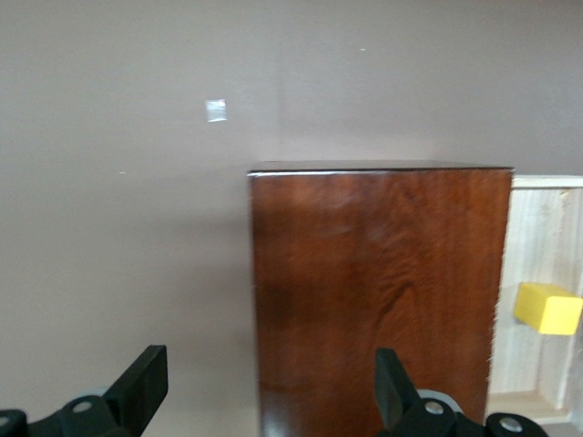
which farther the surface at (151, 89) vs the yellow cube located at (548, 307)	The surface at (151, 89).
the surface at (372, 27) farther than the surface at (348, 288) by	146 mm.
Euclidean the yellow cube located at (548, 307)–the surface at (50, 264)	692 mm.
